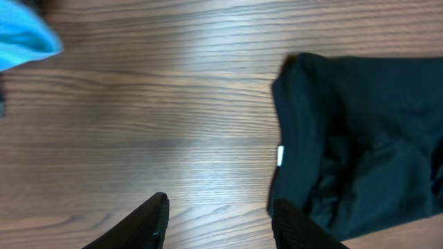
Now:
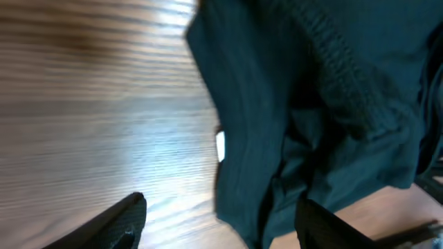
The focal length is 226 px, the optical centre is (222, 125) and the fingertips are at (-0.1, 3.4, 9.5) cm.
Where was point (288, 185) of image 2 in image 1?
[324, 195]
